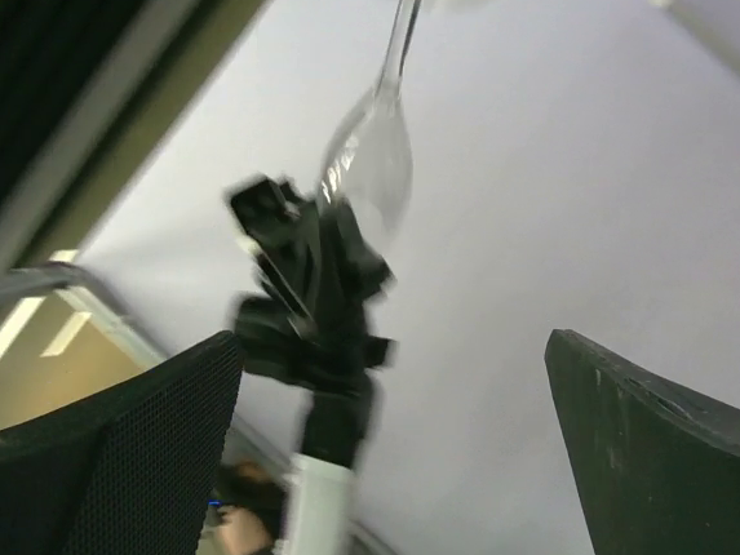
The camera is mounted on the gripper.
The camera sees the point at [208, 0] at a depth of 218 centimeters.
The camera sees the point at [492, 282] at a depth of 78 centimeters.
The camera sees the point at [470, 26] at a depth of 74 centimeters.
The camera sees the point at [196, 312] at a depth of 88 centimeters.
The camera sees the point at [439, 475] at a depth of 84 centimeters.
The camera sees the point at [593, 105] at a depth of 72 centimeters.
